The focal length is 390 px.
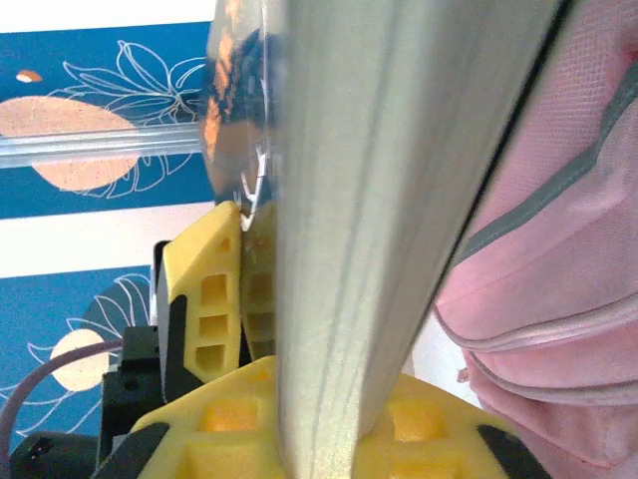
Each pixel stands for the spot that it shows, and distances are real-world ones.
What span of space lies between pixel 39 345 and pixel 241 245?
2.280ft

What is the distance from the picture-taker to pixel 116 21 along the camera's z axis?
1.517 ft

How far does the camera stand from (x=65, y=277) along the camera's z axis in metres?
0.67

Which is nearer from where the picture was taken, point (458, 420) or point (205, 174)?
point (458, 420)

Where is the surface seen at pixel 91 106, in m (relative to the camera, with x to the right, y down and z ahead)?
(-0.365, -0.215, 0.626)

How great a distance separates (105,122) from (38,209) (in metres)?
0.20

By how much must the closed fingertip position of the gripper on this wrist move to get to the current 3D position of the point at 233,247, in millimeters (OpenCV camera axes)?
(-31, -31, 45)

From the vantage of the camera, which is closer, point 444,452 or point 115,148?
point 444,452

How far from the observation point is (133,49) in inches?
20.18

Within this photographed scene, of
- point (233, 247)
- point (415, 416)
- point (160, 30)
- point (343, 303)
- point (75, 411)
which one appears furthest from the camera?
point (75, 411)

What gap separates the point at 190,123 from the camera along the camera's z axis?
71.3 cm

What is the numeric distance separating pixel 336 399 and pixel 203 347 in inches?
3.80

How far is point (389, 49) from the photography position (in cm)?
4.2

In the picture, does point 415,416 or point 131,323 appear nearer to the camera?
point 415,416

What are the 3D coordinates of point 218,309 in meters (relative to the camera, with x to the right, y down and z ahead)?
(-0.035, 0.025, 0.139)

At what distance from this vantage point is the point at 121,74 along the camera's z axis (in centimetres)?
55.8

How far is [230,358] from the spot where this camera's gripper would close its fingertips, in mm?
59

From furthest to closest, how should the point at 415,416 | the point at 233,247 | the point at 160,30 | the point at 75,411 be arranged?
the point at 75,411, the point at 160,30, the point at 233,247, the point at 415,416

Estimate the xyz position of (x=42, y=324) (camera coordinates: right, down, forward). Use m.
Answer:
(-0.465, 0.144, 0.656)

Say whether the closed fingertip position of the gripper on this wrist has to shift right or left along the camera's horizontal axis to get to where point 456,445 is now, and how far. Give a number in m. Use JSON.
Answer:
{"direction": "right", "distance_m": 0.020}

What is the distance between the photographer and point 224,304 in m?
0.14

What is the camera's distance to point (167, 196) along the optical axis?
0.72 metres

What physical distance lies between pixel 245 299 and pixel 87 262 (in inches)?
25.95

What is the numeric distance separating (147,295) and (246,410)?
2.244 ft

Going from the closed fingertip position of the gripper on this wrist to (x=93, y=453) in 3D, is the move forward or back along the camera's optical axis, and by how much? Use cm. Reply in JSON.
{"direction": "forward", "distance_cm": 10.4}

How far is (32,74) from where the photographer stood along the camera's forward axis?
537mm

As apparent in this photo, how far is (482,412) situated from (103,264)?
2.427 feet
